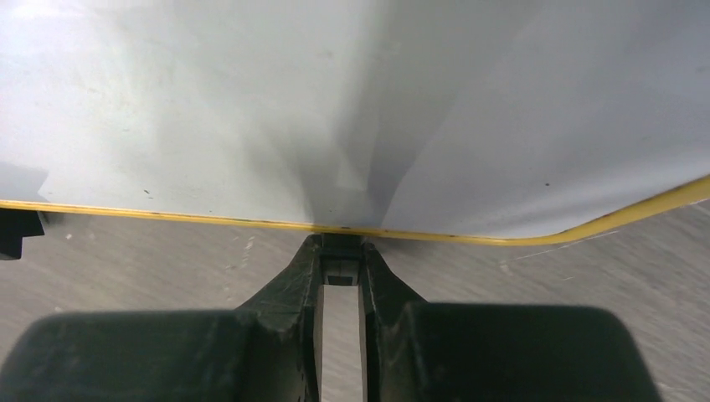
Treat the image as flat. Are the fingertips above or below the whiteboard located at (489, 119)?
below
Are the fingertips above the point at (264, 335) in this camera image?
yes
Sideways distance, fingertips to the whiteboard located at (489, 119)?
3.3 centimetres right
